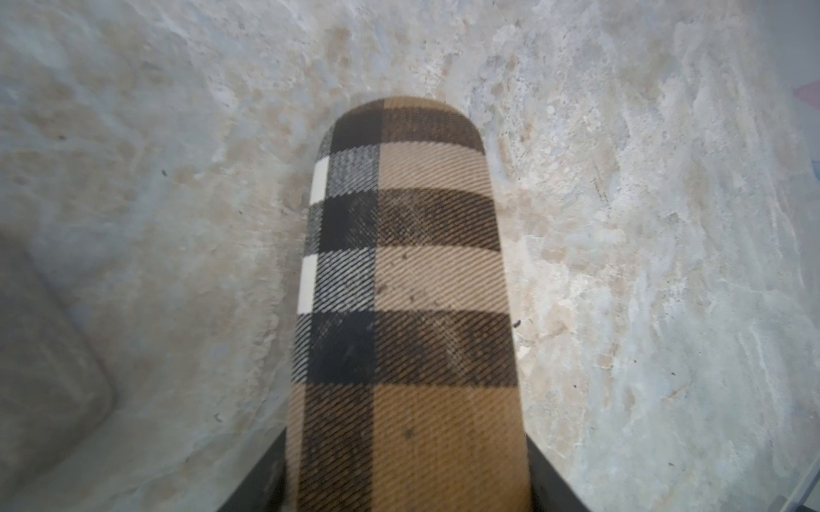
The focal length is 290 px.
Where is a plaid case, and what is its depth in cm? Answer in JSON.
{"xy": [405, 429], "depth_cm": 6.8}
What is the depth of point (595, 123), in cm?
16.8
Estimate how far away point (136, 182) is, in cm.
9.8
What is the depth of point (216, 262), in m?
0.104
